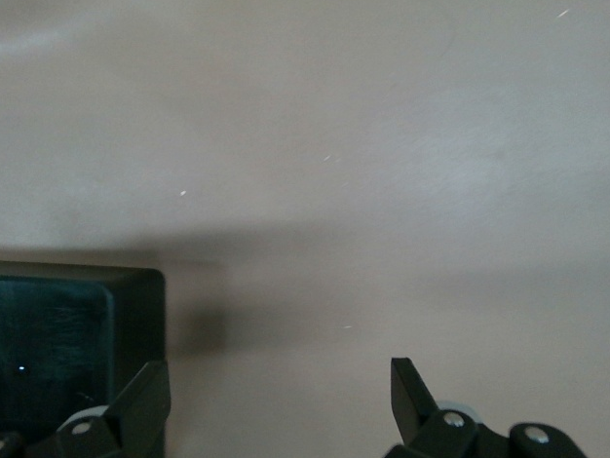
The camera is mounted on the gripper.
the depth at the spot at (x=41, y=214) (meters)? ~0.370 m
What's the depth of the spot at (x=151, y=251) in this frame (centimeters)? ~36.1 cm
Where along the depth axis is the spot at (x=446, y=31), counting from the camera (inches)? ~12.6 in
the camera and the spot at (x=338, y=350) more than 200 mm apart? Yes
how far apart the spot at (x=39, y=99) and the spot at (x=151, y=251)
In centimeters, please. ~18.4 cm
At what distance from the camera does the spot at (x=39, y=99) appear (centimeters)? ~36.2 cm
